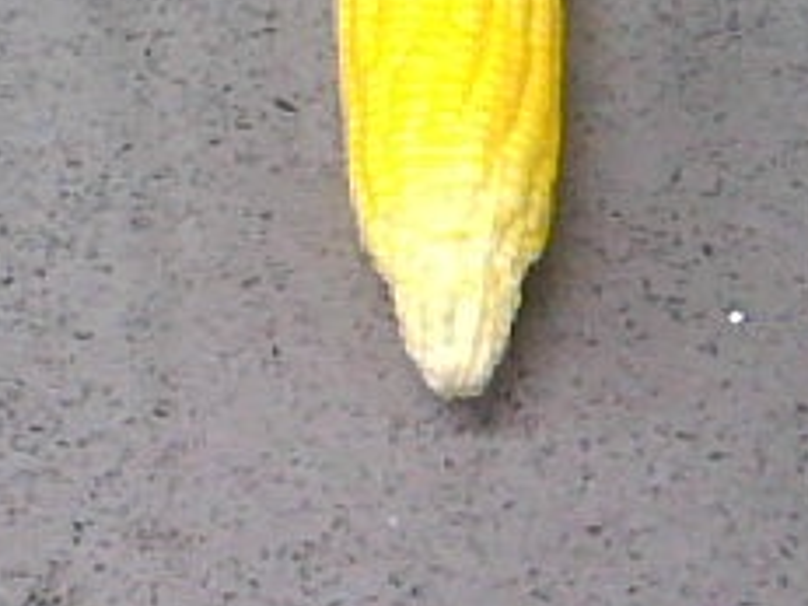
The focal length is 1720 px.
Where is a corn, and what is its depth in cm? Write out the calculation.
Location: (449, 15)
Edges: (337, 59), (564, 59)
Apparent size = 564 - 337 = 227 px
Real size ≈ 4.7 cm
Depth = focal length × real size / apparent size = 1720 × 4.7 / 227 = 35.6 cm
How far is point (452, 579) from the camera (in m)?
0.319
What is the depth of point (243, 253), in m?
0.367
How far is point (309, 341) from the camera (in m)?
0.353
